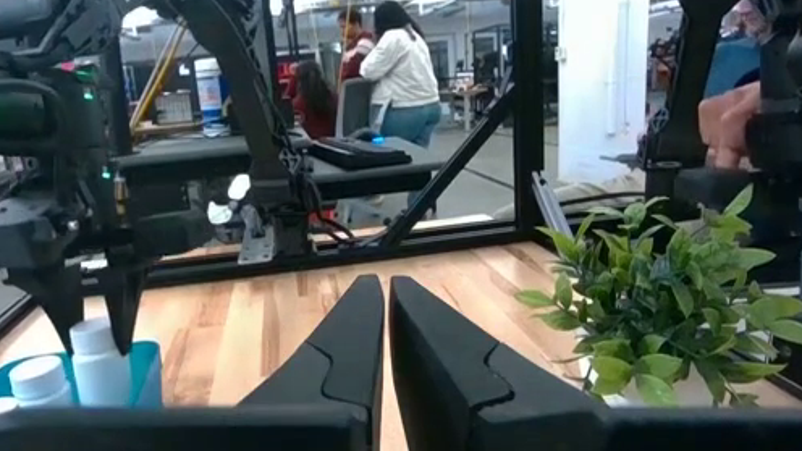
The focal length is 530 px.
Q: To move the bottle at (101, 364) farther from the frame's centre, would a right or left pan of the camera help?
A: right
Q: Turning the camera which way, left or right, would fail to move the bottle at (101, 364) toward the centre of the frame?
A: right
